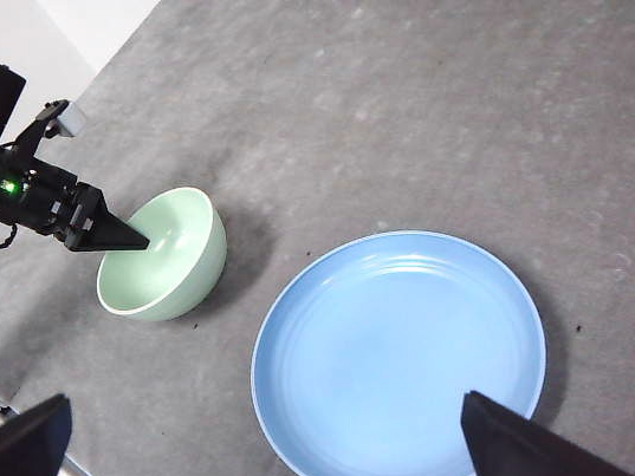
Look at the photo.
How much lateral travel brings the tool tip in line with the green bowl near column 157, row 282? Answer: left by 10.6 cm
How far should the end effector advance along its axis to be level with the green bowl? Answer: 38.4 cm
Left or right of the claw is the blue plate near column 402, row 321? Answer: right
Forward distance along the gripper's axis, fingertips to the blue plate? Answer: 24.7 cm
